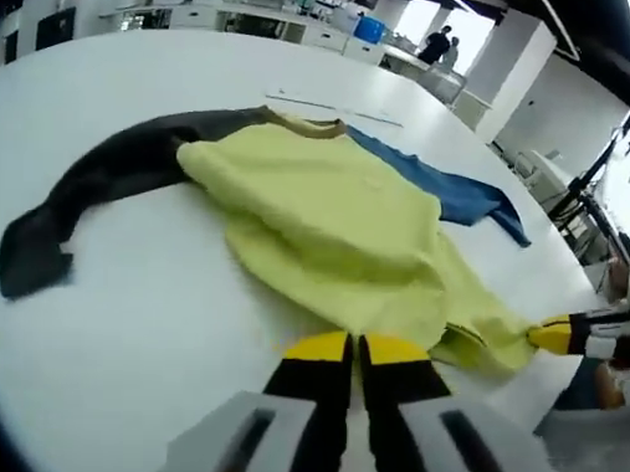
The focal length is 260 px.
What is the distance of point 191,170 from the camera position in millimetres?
216

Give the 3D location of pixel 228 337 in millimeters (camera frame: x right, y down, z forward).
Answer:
(-60, 67, 160)

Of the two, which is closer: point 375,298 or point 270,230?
point 375,298

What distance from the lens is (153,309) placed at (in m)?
0.152

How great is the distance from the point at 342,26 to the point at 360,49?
0.627 meters

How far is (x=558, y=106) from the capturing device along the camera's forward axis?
2718mm

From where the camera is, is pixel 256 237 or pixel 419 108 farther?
pixel 419 108

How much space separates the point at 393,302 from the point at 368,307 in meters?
0.021

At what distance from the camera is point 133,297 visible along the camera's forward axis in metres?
0.151

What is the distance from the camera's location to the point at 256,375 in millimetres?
149

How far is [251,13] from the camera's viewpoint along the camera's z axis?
1.590 metres

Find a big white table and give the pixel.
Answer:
(132,342)

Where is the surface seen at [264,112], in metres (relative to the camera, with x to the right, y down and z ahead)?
(-0.077, -0.172, 0.337)

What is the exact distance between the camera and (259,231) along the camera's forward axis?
0.698 ft

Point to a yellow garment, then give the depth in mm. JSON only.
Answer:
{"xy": [342, 237], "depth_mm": 190}

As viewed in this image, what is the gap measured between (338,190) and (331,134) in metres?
0.127

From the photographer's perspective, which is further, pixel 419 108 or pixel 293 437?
pixel 419 108

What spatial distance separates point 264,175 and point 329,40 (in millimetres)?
2306

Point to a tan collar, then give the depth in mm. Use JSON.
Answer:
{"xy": [305, 124], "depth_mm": 348}

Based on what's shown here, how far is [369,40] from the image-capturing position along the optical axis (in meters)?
2.061
